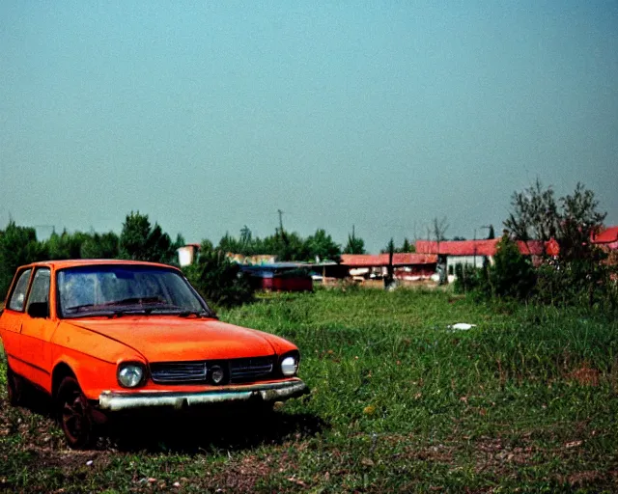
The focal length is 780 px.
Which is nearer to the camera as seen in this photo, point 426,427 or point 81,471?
point 81,471

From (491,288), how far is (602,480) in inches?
822

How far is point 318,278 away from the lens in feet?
221

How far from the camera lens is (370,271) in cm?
7212

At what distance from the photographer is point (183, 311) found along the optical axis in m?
7.69

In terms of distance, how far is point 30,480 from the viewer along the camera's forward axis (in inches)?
234

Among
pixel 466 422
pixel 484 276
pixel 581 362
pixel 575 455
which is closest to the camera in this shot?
pixel 575 455

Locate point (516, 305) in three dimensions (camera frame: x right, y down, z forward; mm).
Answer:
(6490, 1831, 24297)

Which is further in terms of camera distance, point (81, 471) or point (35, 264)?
point (35, 264)

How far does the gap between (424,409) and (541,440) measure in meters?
1.51

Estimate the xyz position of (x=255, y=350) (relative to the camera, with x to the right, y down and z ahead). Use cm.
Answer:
(-46, 90, 671)

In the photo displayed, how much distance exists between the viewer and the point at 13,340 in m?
8.57

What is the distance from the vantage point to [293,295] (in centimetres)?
3791

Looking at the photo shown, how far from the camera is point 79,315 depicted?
731cm

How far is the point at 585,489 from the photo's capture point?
5.74 metres

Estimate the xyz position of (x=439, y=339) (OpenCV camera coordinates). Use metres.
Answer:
(2.25, 1.59, 13.33)

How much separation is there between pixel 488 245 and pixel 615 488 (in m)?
68.6

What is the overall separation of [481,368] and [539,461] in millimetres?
4406

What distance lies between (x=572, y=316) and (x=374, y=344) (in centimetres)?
514

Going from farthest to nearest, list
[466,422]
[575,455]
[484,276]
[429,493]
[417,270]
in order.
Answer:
1. [417,270]
2. [484,276]
3. [466,422]
4. [575,455]
5. [429,493]

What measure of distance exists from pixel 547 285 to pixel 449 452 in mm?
16527

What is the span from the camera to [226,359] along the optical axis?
650 cm

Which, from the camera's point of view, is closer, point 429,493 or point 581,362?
point 429,493
